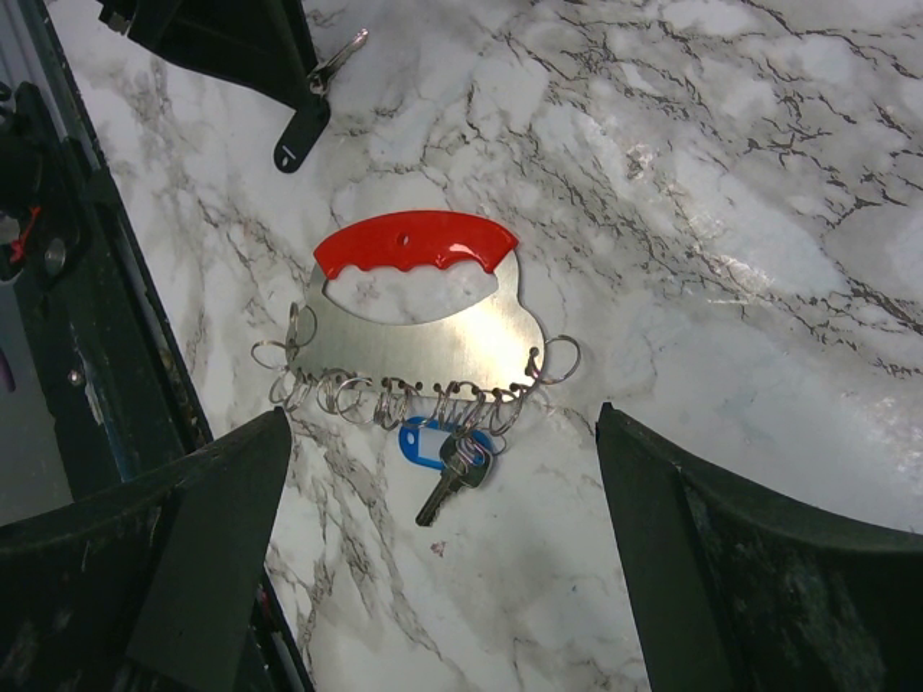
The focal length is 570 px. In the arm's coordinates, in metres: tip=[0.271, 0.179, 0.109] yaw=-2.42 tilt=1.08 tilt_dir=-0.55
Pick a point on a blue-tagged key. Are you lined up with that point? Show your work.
Blue-tagged key: pixel (421, 443)
Spot straight below the gripper: (564, 422)
Error right in the image ≈ -0.069 m
Error up in the image ≈ -0.009 m
Image right, in the arm's axes = (cos(yaw), sin(yaw)) = (cos(-2.42), sin(-2.42)) = (-0.751, -0.661)
Image up, in the arm's axes = (-sin(yaw), cos(yaw)) = (0.661, -0.751)
Move = error right × image right + error up × image up = -0.069 × (-0.751, -0.661) + (-0.009) × (0.661, -0.751) = (0.046, 0.052) m
Goal = tip + move = (0.271, 0.179) + (0.046, 0.052) = (0.317, 0.231) m
Distance to move = √(0.046² + 0.052²) = 0.069 m
Lined up (within 0.02 m)? 0.069 ≥ 0.02, so no
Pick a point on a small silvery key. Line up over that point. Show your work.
Small silvery key: pixel (459, 475)
Spot straight below the gripper: (564, 422)
Error right in the image ≈ -0.048 m
Error up in the image ≈ -0.022 m
Image right, in the arm's axes = (cos(yaw), sin(yaw)) = (cos(-2.42), sin(-2.42)) = (-0.751, -0.661)
Image up, in the arm's axes = (-sin(yaw), cos(yaw)) = (0.661, -0.751)
Move = error right × image right + error up × image up = -0.048 × (-0.751, -0.661) + (-0.022) × (0.661, -0.751) = (0.022, 0.048) m
Goal = tip + move = (0.271, 0.179) + (0.022, 0.048) = (0.293, 0.227) m
Distance to move = √(0.022² + 0.048²) = 0.053 m
Already lined up (within 0.02 m)? 0.053 ≥ 0.02, so no
